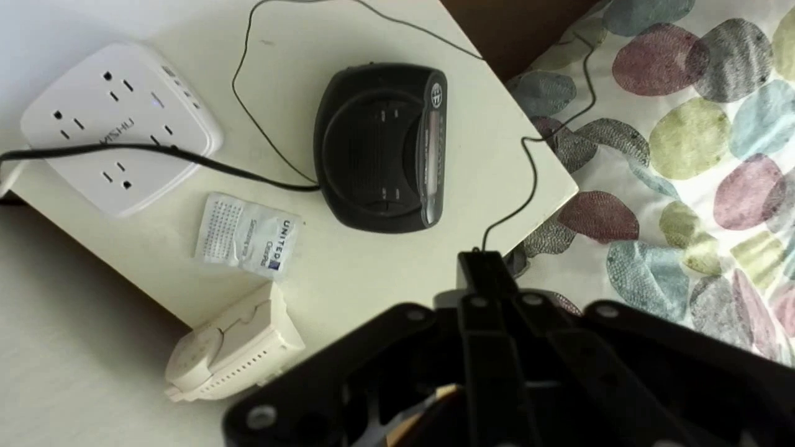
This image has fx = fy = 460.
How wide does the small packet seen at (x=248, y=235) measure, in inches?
3.1 inches
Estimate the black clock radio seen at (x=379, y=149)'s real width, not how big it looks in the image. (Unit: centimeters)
10.7 centimeters
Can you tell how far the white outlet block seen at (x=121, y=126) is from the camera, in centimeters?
32.3 centimeters
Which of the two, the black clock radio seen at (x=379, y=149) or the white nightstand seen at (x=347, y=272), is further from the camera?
the white nightstand
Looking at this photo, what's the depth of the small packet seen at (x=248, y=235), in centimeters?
39.0 centimeters
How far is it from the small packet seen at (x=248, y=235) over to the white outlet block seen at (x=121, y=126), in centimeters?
12.4 centimeters
